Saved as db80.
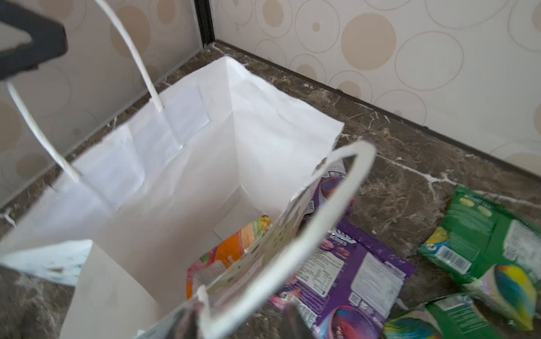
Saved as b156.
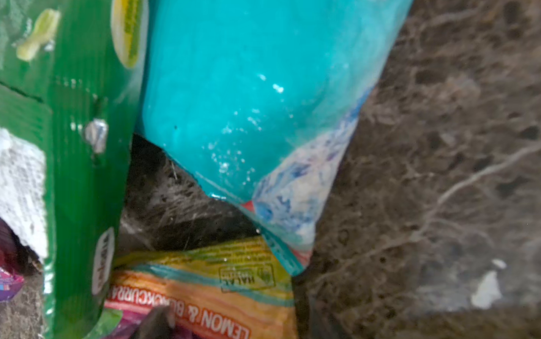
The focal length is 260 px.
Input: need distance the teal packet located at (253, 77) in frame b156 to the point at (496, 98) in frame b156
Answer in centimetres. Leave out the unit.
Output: 6.9
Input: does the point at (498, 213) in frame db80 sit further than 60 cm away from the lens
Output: no
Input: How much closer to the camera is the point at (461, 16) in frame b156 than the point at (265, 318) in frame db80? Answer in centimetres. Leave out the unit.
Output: 27.1
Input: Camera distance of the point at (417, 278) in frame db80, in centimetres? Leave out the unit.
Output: 39.6
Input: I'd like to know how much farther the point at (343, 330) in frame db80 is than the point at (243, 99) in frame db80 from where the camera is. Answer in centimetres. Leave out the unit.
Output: 7.8
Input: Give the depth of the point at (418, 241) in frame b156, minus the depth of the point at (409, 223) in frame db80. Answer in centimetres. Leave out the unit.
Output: -35.3
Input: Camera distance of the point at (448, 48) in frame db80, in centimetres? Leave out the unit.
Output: 47.6
